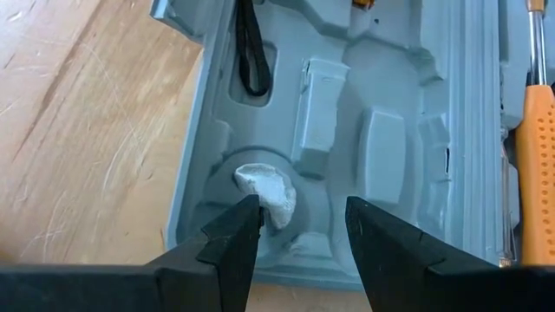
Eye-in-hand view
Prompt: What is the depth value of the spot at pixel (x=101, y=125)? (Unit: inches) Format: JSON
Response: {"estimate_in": 4.7}

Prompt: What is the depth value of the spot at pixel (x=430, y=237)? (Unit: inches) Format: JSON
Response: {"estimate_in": 2.8}

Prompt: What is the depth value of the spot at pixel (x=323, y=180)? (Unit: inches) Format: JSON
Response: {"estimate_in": 4.7}

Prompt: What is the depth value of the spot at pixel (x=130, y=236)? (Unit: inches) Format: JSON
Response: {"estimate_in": 4.5}

